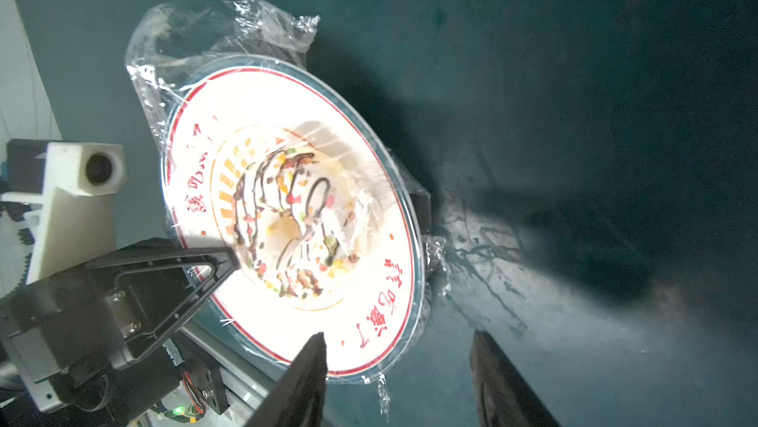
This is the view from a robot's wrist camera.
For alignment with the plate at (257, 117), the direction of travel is left.
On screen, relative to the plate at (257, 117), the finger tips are lower.
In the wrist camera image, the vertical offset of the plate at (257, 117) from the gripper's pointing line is 0.053 m up.
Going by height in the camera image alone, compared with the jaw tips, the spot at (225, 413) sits lower.
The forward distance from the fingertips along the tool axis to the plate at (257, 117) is 0.082 m.
